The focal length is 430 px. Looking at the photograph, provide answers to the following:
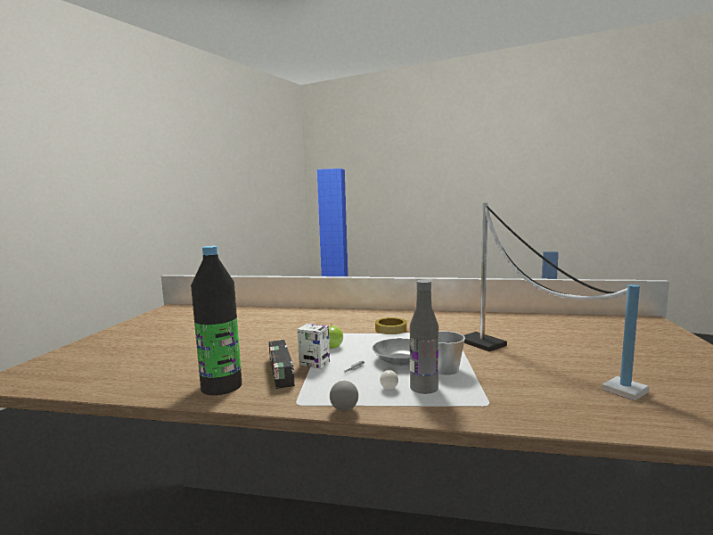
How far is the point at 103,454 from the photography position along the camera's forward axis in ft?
6.89

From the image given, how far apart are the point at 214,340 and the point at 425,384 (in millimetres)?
445

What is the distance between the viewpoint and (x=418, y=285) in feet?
2.84

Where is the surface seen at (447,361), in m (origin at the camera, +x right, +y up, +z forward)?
(0.205, -0.211, 0.960)

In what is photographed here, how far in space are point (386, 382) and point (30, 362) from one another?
945mm

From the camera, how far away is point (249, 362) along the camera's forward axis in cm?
108.1

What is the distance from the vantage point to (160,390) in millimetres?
934

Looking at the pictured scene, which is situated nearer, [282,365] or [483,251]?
[282,365]

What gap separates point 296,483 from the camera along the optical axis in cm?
173.7

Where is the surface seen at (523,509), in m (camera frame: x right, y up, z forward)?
(0.613, -0.887, 1.569)

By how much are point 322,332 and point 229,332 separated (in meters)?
0.22

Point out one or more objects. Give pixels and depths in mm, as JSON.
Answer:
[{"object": "ball", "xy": [389, 380], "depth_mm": 887}, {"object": "bowl", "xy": [393, 350], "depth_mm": 1107}, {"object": "cup", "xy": [449, 351], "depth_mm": 952}]

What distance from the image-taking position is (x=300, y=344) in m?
1.04

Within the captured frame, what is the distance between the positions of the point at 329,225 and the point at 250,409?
212.0cm

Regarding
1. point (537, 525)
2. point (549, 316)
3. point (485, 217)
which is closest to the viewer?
point (485, 217)

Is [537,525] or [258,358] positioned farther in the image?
[537,525]

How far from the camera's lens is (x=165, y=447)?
7.041 feet

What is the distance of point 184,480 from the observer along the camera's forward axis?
1.84m
